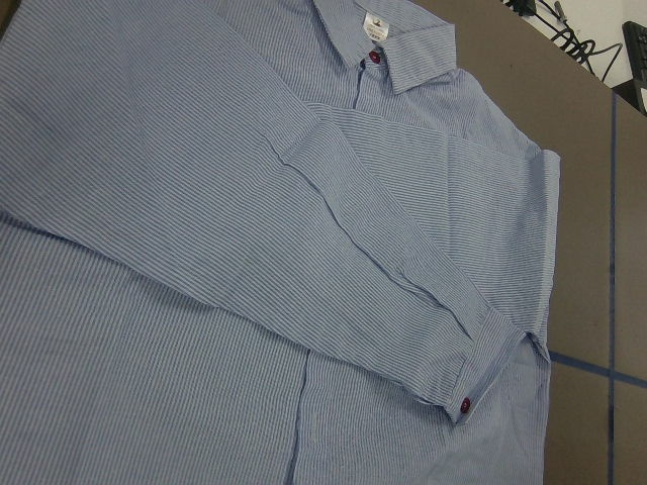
The surface at (8,445) — depth? Answer in m.
Approx. 0.250 meters.

How far does the camera sit from the surface at (534,357)? Answer in m.
Approx. 0.484 meters.

dist the surface at (479,59) to the surface at (440,400)? Answer in m.
Approx. 0.371 meters.

camera to the surface at (38,218) distance pls
Answer in m.
Approx. 0.275 meters.

